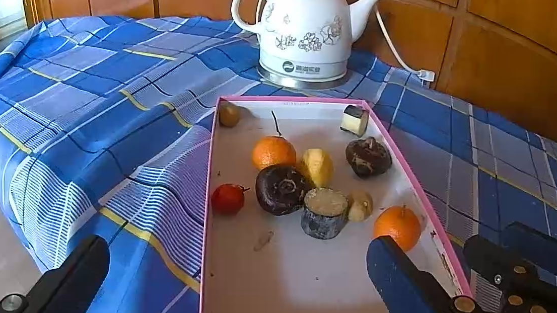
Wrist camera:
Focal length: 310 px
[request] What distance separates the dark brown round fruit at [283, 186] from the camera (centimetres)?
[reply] roughly 25.1 centimetres
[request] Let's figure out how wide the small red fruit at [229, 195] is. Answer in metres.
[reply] roughly 0.027 metres
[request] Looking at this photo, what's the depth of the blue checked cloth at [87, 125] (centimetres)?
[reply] roughly 35.6 centimetres
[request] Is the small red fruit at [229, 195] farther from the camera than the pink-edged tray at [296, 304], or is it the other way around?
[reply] the small red fruit
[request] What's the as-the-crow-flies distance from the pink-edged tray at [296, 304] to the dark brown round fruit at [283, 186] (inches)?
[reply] roughly 3.8 inches
